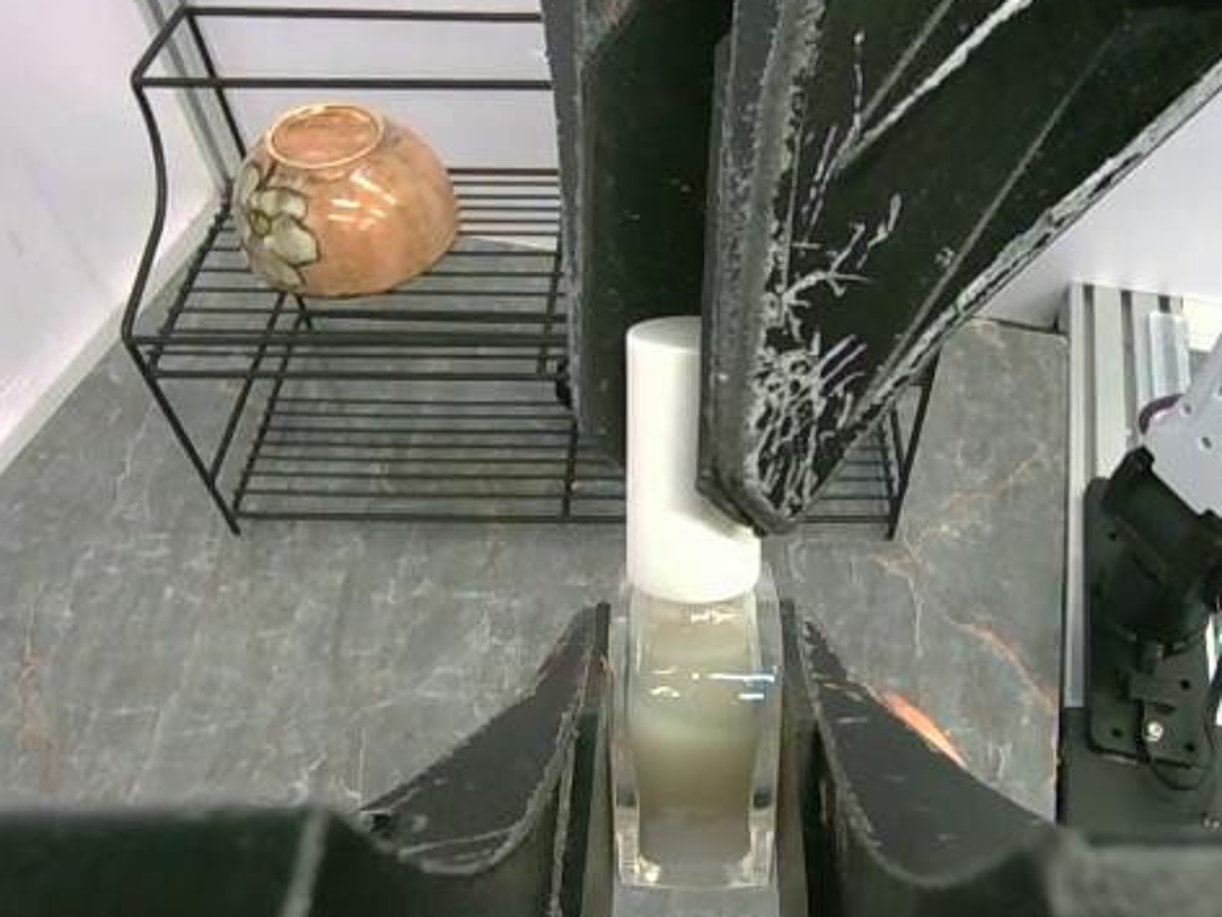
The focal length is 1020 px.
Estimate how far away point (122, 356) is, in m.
0.750
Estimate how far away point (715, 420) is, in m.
0.104
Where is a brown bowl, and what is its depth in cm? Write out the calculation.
Pixel: (345, 203)
Edges: (240, 217), (452, 181)
Span in the image = √((452 − 240)² + (217 − 181)²) = 215 px
Real span ≈ 11.9 cm
Depth = focal length × real span ÷ span in the image = 1020 × 11.9 ÷ 215 = 56.5 cm
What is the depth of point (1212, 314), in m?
0.801
